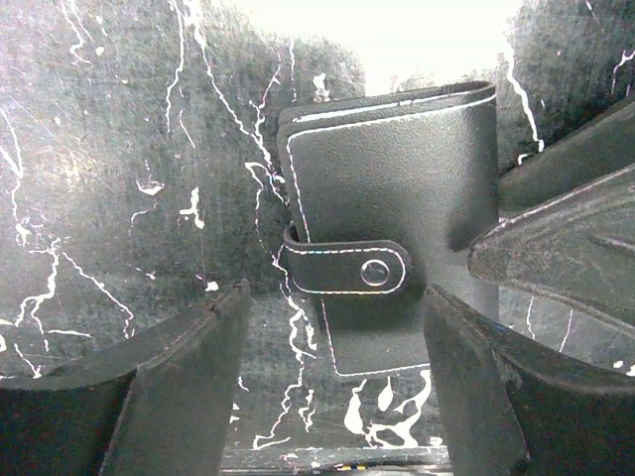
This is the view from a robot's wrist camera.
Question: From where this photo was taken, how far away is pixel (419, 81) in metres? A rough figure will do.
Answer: 0.15 m

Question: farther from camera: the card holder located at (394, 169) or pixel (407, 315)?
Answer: pixel (407, 315)

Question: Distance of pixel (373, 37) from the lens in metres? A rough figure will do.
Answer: 0.14 m

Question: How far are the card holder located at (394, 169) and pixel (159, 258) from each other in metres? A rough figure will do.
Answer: 0.10 m

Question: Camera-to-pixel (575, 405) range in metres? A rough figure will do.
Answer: 0.05 m

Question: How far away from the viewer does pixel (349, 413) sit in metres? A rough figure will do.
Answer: 0.21 m

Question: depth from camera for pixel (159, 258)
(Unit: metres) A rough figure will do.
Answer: 0.18 m

